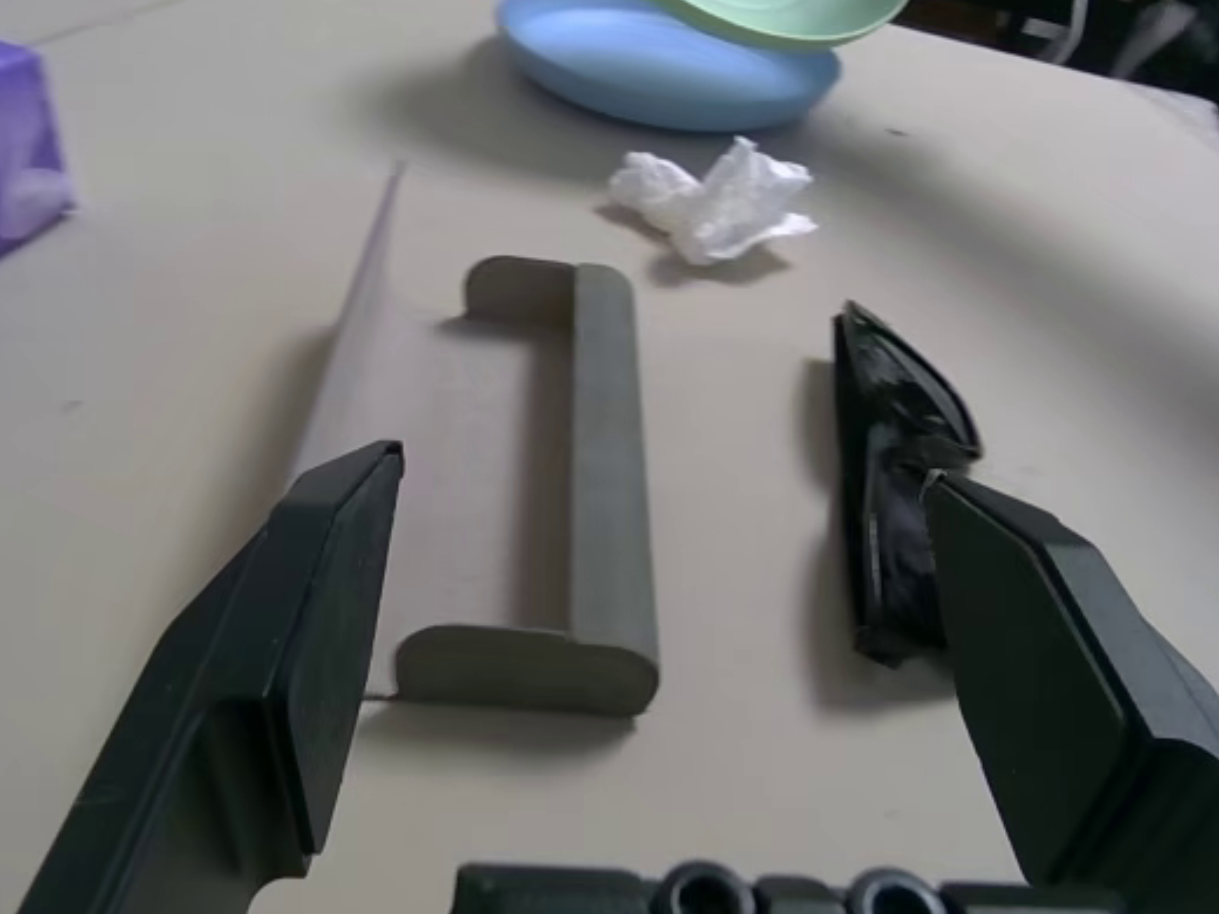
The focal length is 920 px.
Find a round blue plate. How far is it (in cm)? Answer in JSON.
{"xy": [657, 59], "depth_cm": 52.7}
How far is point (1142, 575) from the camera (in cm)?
27.4
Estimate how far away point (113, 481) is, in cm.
24.3
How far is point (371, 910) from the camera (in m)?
0.174
